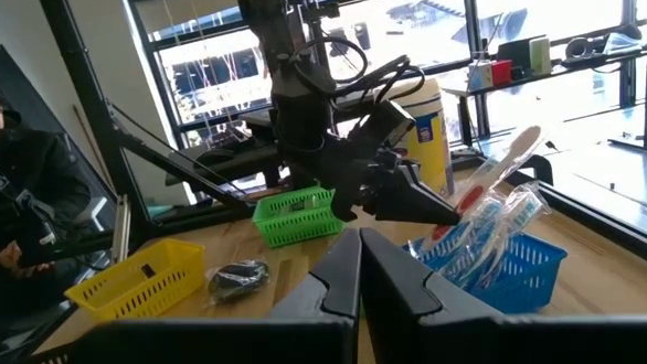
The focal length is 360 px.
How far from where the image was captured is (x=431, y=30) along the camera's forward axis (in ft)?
11.108

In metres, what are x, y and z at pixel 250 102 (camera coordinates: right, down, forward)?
(-0.696, -0.762, 3.403)

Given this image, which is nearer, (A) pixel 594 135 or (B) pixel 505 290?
(B) pixel 505 290

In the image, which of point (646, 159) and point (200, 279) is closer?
point (200, 279)

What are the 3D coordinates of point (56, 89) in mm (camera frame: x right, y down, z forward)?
(-2174, -752, 2913)

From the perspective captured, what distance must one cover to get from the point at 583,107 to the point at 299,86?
396.2 centimetres

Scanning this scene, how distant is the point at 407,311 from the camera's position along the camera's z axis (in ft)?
0.202

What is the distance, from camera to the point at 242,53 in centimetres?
328.9

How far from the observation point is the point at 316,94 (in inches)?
13.67

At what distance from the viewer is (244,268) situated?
1.638 feet

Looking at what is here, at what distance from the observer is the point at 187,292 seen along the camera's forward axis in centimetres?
50.2

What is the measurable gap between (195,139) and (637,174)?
353.8 centimetres

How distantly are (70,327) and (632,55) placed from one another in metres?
2.964

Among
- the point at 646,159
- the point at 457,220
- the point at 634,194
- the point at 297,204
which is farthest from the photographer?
the point at 646,159

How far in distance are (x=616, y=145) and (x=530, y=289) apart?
3353 mm

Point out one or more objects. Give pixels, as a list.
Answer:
- person (13, 179)

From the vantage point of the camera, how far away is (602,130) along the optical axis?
310.2 cm

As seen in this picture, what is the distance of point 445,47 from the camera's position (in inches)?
134.77
